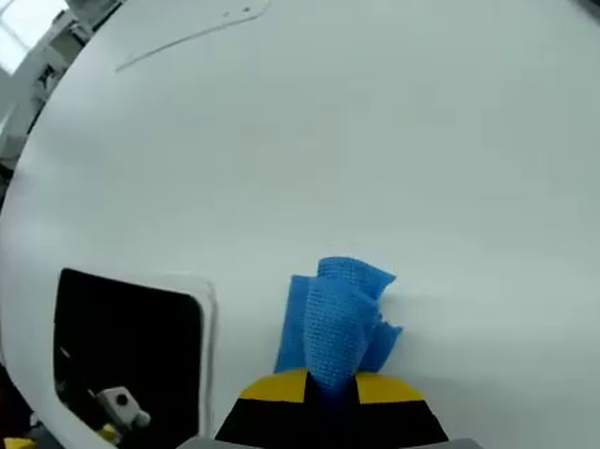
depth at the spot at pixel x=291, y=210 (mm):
195
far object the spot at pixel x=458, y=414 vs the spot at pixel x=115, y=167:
spot at pixel x=115, y=167
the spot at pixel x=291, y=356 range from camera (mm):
126
